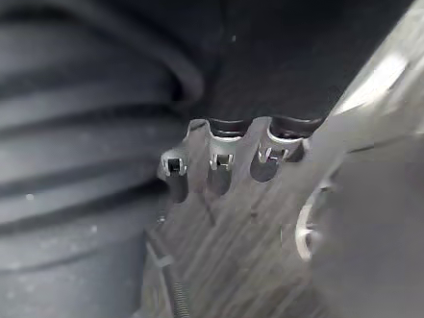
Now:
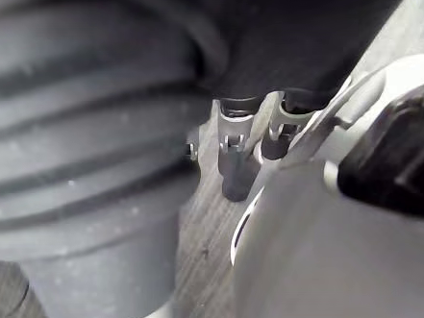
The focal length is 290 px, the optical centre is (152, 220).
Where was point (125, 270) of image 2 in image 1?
moved
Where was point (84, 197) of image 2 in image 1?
moved
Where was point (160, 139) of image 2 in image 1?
moved
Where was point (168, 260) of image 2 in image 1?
moved
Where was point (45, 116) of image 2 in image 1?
moved
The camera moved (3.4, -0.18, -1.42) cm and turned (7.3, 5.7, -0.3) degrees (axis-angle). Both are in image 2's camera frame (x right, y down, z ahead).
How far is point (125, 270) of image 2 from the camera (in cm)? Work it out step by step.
In image 1: it moved, so can't triangulate
Depth ≈ 9.1 cm
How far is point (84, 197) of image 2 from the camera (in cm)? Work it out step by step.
In image 1: it moved, so can't triangulate
Depth ≈ 8.0 cm
